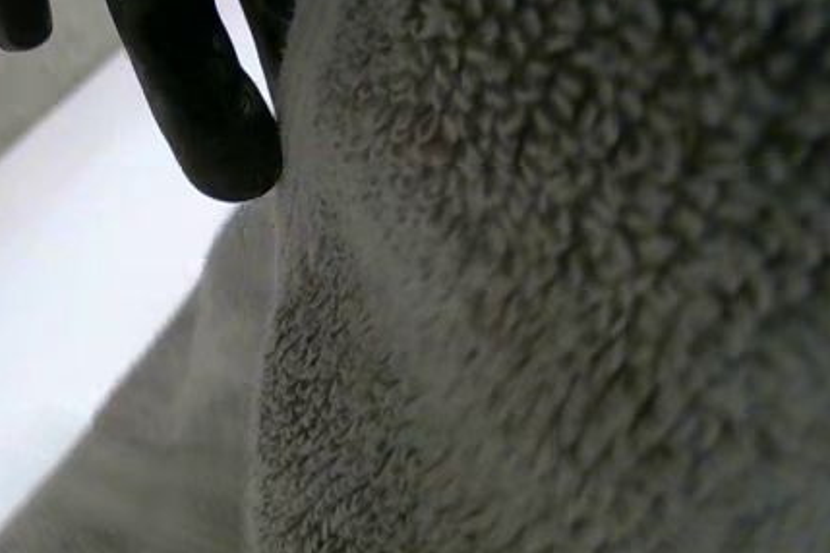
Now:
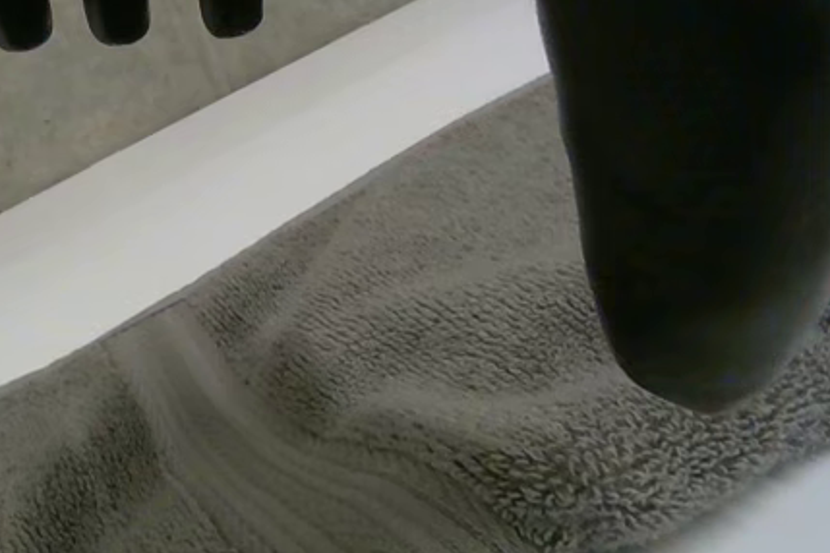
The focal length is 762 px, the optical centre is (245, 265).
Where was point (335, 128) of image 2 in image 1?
[115, 182]
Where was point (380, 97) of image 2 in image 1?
[145, 142]
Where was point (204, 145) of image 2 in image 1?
out of view
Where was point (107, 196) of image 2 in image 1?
out of view
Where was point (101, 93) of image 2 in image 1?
out of view
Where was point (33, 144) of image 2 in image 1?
out of view
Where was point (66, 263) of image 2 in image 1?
out of view
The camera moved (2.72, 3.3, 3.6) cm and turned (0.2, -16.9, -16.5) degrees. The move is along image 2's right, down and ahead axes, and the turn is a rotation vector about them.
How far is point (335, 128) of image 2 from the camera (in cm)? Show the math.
Match in image 1: (115, 182)
Lens distortion: small
Corrected for the turn = (115, 182) rotated by (-0.2, 16.9, 16.5) degrees = (367, 184)
Disparity in y = 184 - 128 = 56 px
Pixels from centre = 184 - 265 = -81 px
Depth = (focal length * move down - pixels from centre * move ahead) / disparity = (762 * 3.3 - (-81) * 3.6) / 56 = (2514.6 - (-291.6)) / 56 = 2806.2 / 56 = 50.1 cm
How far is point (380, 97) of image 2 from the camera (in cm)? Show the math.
Match in image 1: (145, 142)
Lens distortion: small
Corrected for the turn = (145, 142) rotated by (-0.2, 16.9, 16.5) degrees = (408, 152)
Disparity in y = 152 - 97 = 55 px
Pixels from centre = 152 - 265 = -113 px
Depth = (focal length * move down - pixels from centre * move ahead) / disparity = (762 * 3.3 - (-113) * 3.6) / 55 = (2514.6 - (-406.8)) / 55 = 2921.4 / 55 = 53.1 cm
